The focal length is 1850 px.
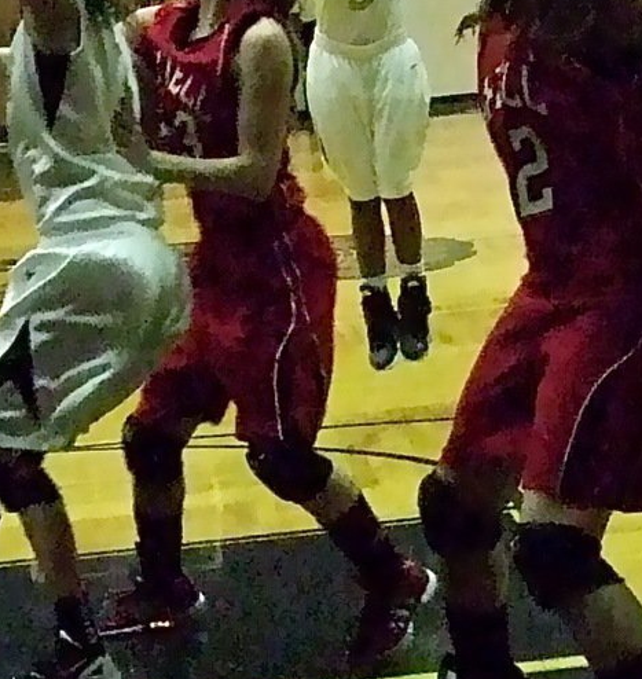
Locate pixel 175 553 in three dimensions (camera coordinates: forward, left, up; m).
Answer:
(4.25, 0.33, -0.48)

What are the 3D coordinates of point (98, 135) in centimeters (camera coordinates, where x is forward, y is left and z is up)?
(364, 44, 40)

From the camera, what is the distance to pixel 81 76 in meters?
3.56

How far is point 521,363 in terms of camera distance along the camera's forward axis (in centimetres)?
297

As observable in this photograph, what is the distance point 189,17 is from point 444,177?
8763 millimetres

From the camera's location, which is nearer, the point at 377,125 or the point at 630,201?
the point at 630,201

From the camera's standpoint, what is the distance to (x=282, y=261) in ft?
13.1

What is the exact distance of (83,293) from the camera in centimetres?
358

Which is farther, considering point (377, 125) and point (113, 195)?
point (377, 125)

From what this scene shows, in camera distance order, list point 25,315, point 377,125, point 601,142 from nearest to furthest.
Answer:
point 601,142
point 25,315
point 377,125

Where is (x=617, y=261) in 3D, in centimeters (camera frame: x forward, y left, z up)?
(284, -46, 12)

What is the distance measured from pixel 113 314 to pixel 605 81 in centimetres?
120

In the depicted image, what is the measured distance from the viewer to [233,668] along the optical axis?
391cm

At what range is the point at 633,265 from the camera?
2838mm

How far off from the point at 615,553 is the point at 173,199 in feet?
28.6

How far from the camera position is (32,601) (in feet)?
14.7

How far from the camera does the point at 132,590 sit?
14.3ft

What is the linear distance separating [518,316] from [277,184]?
1.16 metres

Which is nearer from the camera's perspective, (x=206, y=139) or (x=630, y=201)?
(x=630, y=201)

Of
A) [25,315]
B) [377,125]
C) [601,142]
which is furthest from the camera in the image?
[377,125]

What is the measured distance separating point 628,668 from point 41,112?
159 cm

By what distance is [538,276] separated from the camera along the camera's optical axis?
296cm

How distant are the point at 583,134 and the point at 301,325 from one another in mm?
1261
